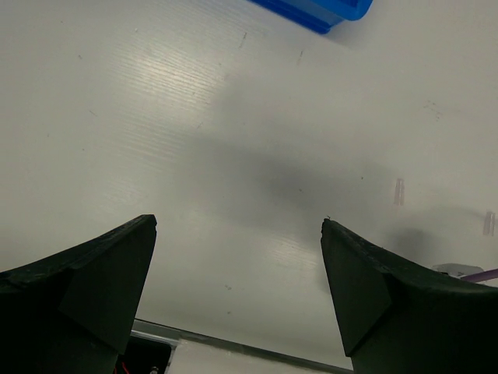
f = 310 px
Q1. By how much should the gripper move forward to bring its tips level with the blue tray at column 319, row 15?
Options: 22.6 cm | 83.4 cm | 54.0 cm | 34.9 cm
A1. 22.6 cm

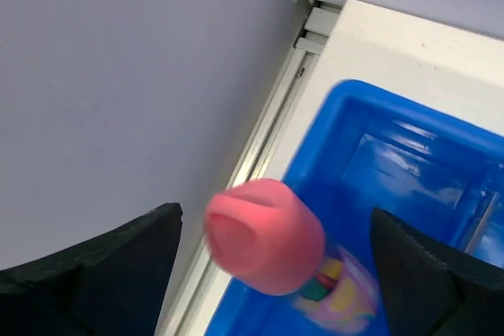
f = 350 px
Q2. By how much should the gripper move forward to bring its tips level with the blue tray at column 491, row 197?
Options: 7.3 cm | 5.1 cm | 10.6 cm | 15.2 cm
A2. 5.1 cm

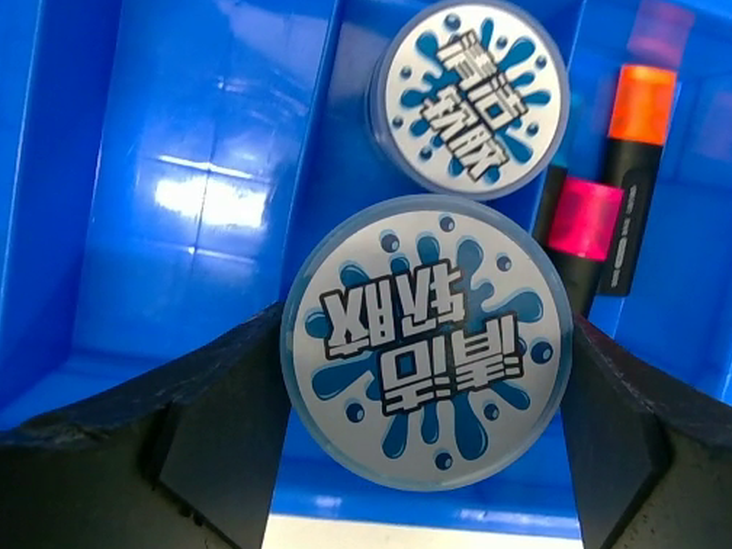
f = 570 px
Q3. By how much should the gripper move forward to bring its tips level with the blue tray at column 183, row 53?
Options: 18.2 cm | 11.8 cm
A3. 11.8 cm

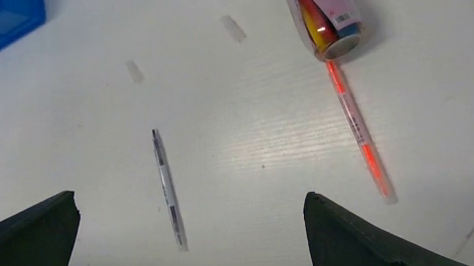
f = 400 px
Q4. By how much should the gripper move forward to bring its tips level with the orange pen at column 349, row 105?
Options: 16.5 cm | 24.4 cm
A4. 16.5 cm

